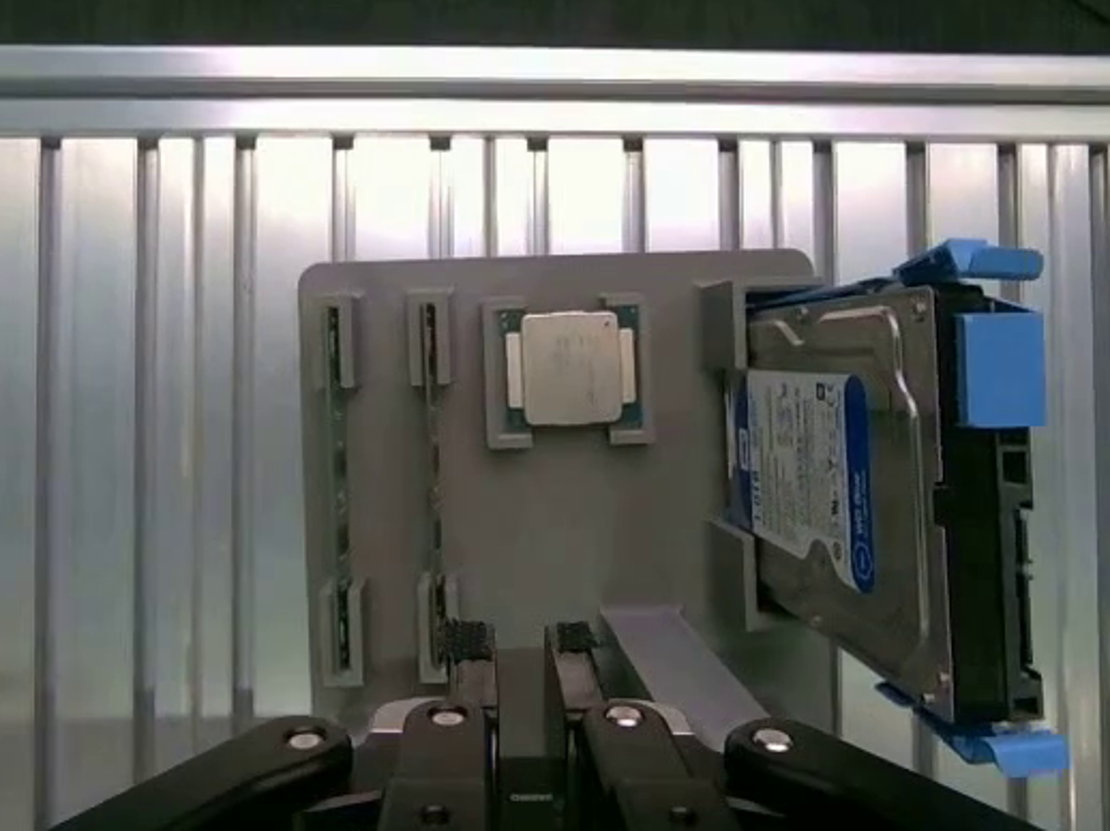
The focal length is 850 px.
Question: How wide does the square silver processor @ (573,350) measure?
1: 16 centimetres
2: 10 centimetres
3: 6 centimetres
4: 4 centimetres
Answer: 4: 4 centimetres

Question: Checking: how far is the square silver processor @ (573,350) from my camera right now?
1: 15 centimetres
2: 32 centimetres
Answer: 2: 32 centimetres

